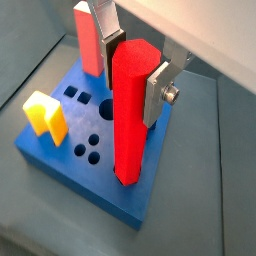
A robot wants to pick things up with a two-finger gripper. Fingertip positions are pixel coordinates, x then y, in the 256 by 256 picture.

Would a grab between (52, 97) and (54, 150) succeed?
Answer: Yes

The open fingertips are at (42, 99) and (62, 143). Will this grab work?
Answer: Yes

